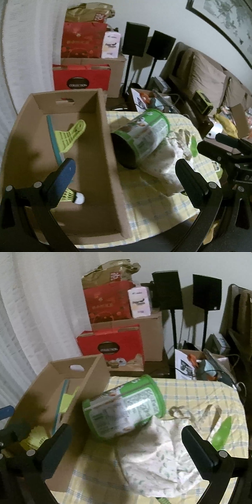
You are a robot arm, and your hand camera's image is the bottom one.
How wide must the gripper open to fit around the green canister near (x=124, y=407)?

87 mm

Which is nearer to the camera, would you say: the table near (x=194, y=390) or the patterned cloth near (x=158, y=456)?

The patterned cloth

The length of the green canister near (x=124, y=407) is what?

145 mm

How far is the green canister near (x=124, y=407) from me, looking through this camera?

229 mm

